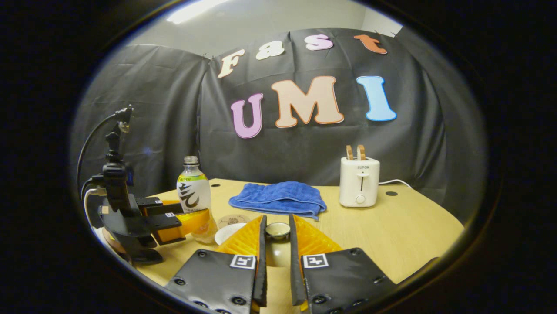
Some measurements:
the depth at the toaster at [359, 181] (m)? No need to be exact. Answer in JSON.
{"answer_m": 0.36}
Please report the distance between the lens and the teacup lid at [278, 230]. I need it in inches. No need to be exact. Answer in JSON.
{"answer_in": 5}
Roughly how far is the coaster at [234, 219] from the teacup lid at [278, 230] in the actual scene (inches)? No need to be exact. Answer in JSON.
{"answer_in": 12}
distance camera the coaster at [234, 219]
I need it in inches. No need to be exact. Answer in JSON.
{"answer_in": 14}
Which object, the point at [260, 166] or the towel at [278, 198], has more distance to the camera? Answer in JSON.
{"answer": "point at [260, 166]"}
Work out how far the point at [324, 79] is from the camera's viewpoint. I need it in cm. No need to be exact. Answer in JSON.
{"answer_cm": 62}
